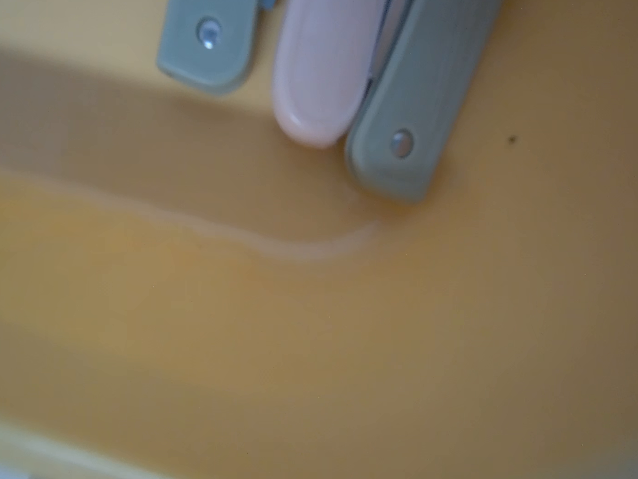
Kindly provide the distance between the spot at pixel (343, 21) and the spot at pixel (250, 91). [millimeters]
24 millimeters

Give the depth of the spot at pixel (343, 21) relative to the camera. [millimeters]
69 millimeters

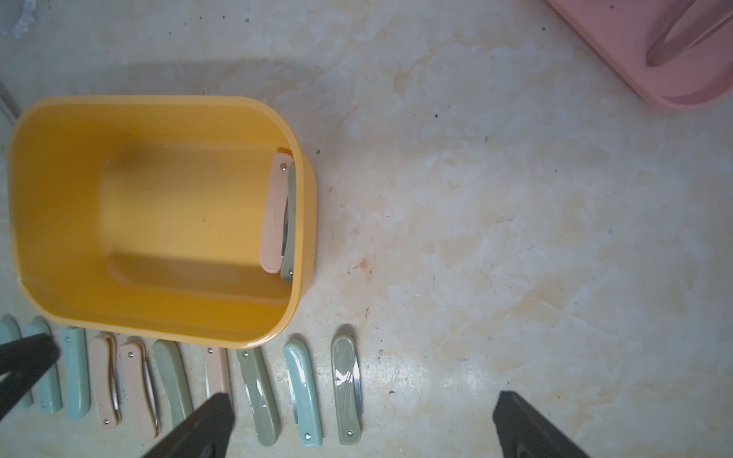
Kindly provide the distance between the spot at pixel (532, 18) and the spot at pixel (632, 427). [millimeters]
312 millimeters

Give the depth of the spot at pixel (391, 288) relative to the camera. [millimeters]
239 millimeters

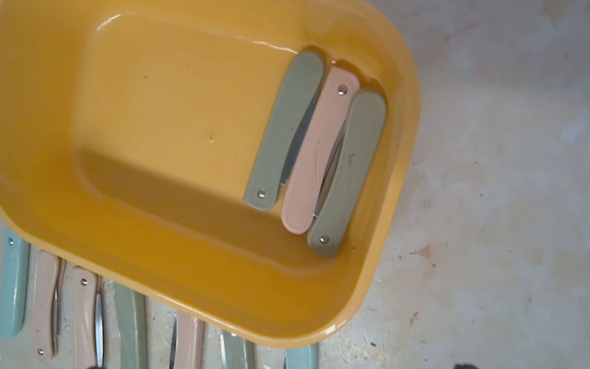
Kindly provide the distance between the spot at pixel (95, 30) and the spot at pixel (318, 246). [millimeters]
202 millimeters

Give the depth of the spot at pixel (95, 30) relative to the camera. [millimeters]
229 millimeters

